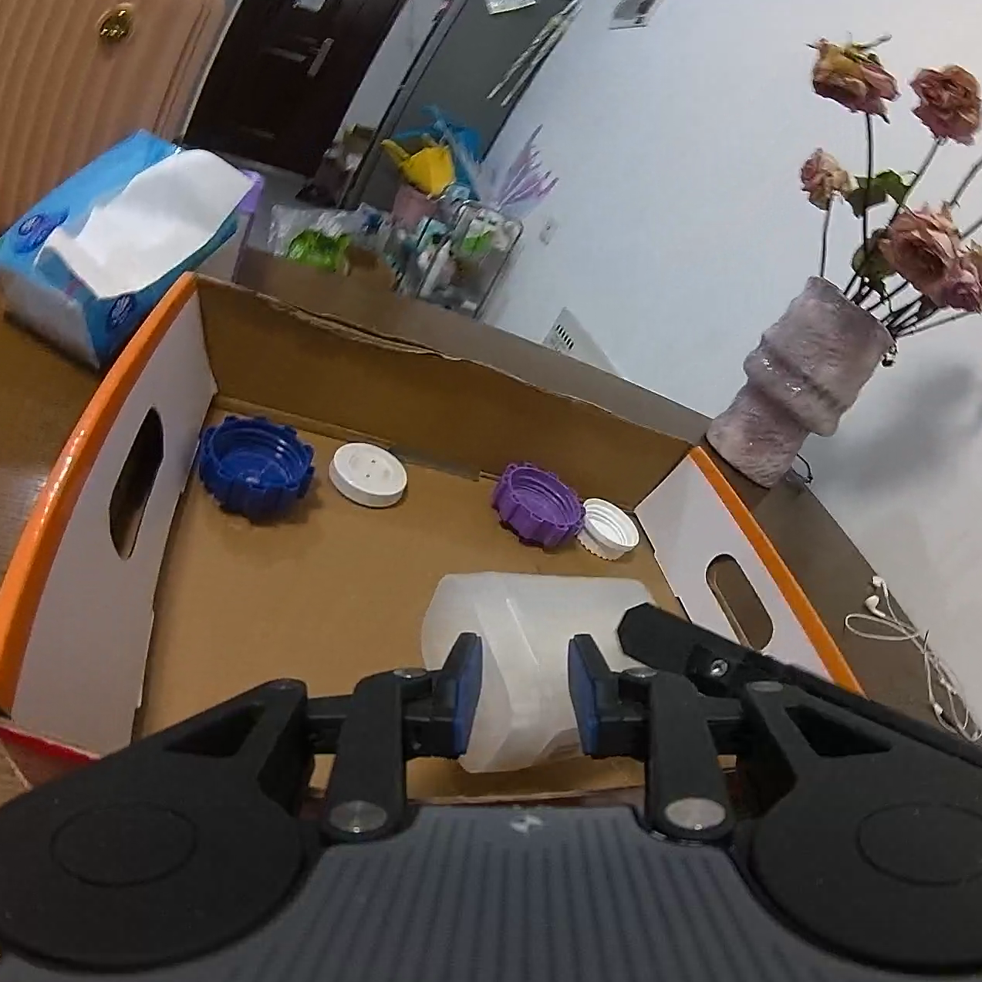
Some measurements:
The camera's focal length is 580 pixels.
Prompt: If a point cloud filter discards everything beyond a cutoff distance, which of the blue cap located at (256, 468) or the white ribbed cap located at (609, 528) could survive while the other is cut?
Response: the blue cap

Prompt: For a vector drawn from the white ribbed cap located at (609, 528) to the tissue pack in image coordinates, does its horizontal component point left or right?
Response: left

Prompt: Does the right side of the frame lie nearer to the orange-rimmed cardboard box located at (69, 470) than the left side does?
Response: no

